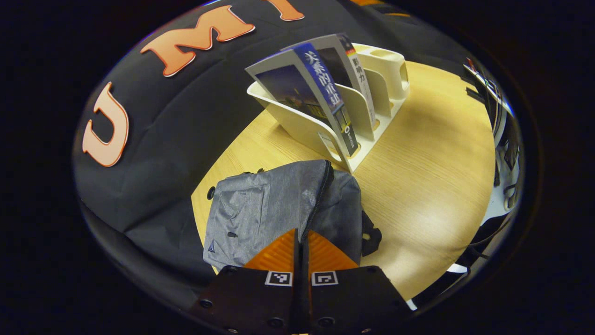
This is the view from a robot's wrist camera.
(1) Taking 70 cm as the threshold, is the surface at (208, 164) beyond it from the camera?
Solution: No
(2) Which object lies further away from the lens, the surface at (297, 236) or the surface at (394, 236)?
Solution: The surface at (394, 236)
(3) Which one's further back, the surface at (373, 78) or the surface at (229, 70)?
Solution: The surface at (229, 70)
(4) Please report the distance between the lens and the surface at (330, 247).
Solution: 10.0 cm
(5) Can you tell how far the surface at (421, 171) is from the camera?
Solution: 20.9 cm
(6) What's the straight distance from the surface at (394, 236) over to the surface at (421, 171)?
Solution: 14.4 cm
